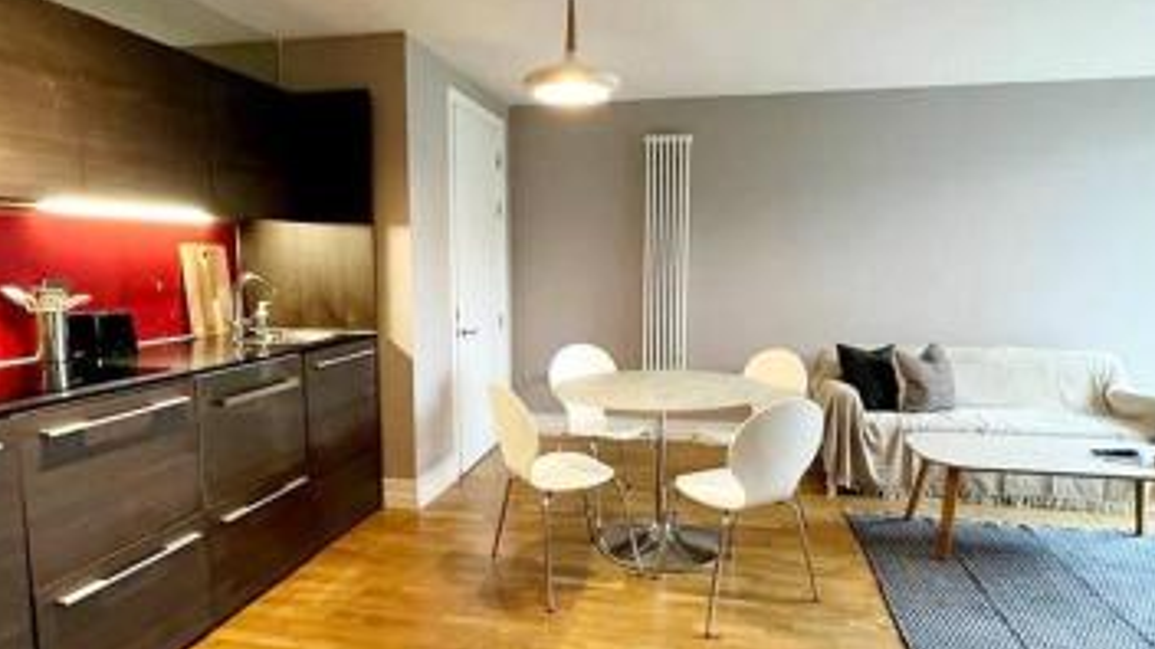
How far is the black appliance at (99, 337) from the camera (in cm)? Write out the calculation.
Endpoints: (68, 337), (137, 337)
True size ≈ 25.0 cm
Size in pixels = 137 - 68 = 69 px
Focal length ≈ 700 px
Depth = focal length × true size / size in pixels = 700 × 25.0 / 69 = 253.6 cm
